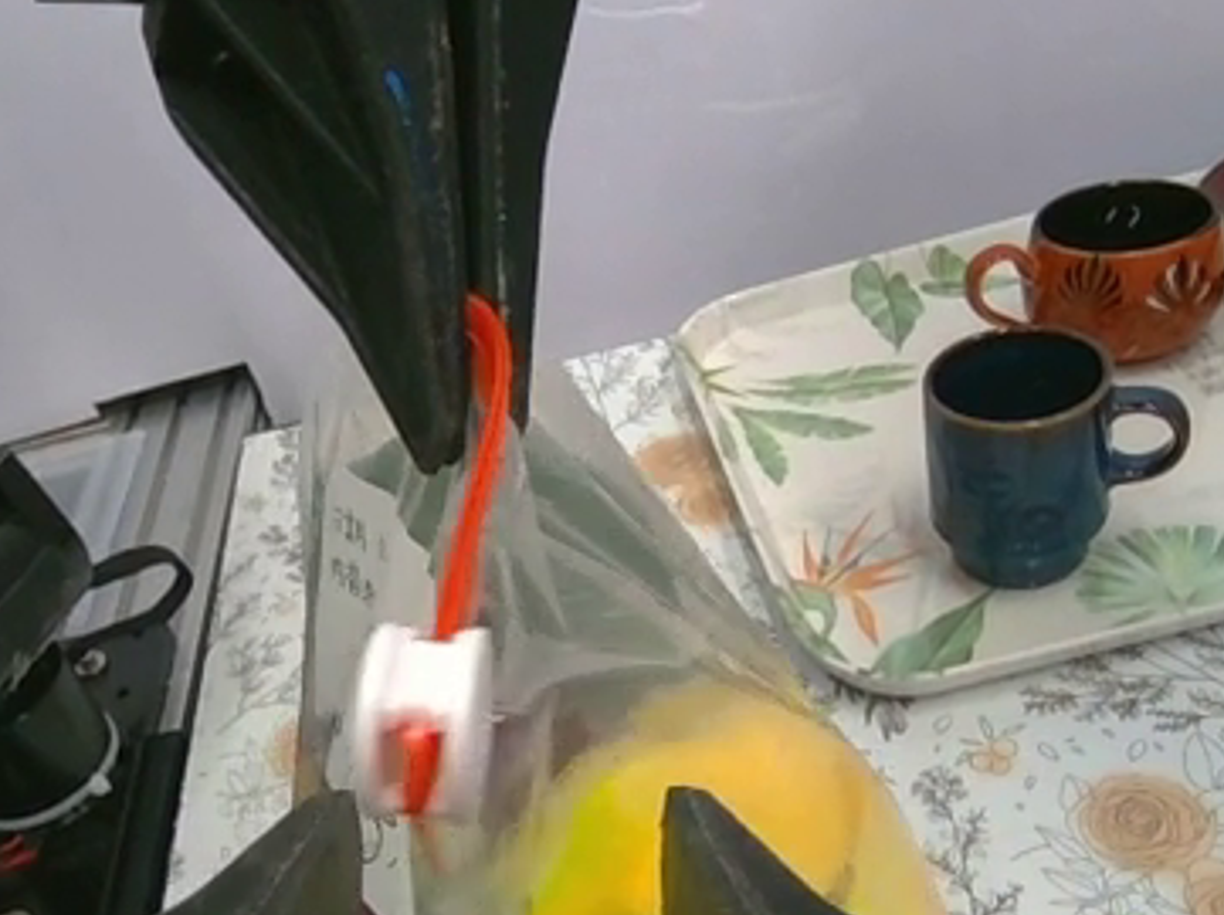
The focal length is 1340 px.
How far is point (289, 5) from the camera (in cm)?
18.9
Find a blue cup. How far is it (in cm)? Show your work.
Pixel: (1022, 455)
Endpoints: (939, 534), (1106, 356)
Size in pixels = √((1106 - 939)² + (534 - 356)²) = 244 px
Actual size ≈ 8.4 cm
Distance = focal length · actual size / size in pixels = 1340 · 8.4 / 244 = 46.1 cm
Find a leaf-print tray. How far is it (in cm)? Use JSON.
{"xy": [1130, 584], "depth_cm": 48.9}
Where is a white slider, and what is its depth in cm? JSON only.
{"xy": [418, 720], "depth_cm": 16.2}
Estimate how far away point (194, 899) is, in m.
0.107
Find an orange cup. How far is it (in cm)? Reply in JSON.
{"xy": [1090, 262], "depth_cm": 54.8}
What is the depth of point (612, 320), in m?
0.779
